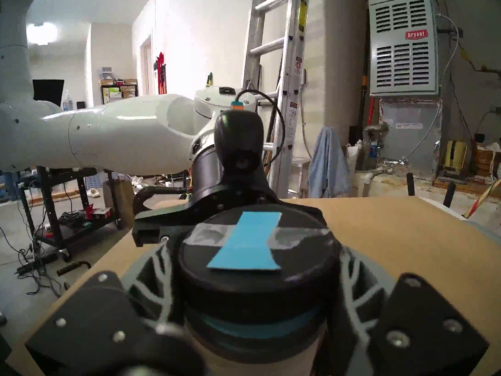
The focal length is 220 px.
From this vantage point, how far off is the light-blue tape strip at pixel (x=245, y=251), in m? 0.091
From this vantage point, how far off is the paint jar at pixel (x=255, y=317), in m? 0.073
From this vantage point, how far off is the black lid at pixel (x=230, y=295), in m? 0.072
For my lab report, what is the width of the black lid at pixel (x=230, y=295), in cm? 6.3
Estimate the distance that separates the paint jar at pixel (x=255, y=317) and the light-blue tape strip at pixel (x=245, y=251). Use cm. 2.6
